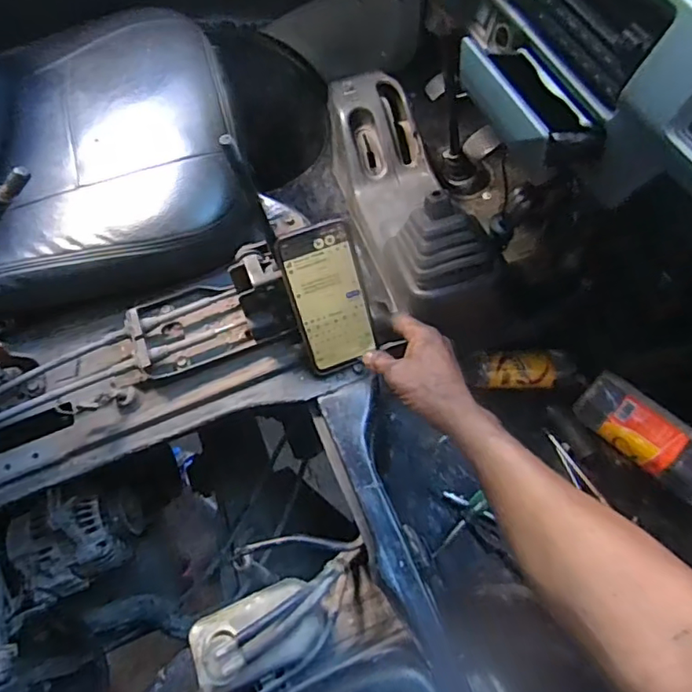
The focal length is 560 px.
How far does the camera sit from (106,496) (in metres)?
0.677

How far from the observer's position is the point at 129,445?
608 millimetres

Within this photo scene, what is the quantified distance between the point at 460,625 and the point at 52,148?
30.71 inches

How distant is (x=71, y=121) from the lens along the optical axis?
2.222 ft

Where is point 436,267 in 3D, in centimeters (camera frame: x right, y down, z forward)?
(10.9, -9.9, 68.0)

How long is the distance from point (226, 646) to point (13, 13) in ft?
2.795

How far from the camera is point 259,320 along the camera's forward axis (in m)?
0.606

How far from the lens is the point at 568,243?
788mm

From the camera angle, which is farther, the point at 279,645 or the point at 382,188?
the point at 382,188

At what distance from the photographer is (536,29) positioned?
437 mm

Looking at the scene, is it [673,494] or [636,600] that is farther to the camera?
[673,494]

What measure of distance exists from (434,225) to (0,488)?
0.556 m

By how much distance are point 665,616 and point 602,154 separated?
12.34 inches

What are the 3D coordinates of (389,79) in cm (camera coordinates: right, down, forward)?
(7.2, -45.4, 91.6)

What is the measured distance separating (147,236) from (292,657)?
0.476 metres

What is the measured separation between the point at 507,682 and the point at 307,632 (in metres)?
0.262

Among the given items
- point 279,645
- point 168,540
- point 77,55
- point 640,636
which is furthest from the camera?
point 168,540

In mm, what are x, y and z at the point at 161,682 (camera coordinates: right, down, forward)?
(-226, 405, 713)

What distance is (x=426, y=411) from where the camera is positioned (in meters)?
0.533

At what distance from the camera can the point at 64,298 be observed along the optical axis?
681mm

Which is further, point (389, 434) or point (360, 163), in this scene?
point (360, 163)

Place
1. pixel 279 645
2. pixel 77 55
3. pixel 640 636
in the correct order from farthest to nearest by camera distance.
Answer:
pixel 77 55, pixel 279 645, pixel 640 636

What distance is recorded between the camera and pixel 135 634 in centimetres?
81.8
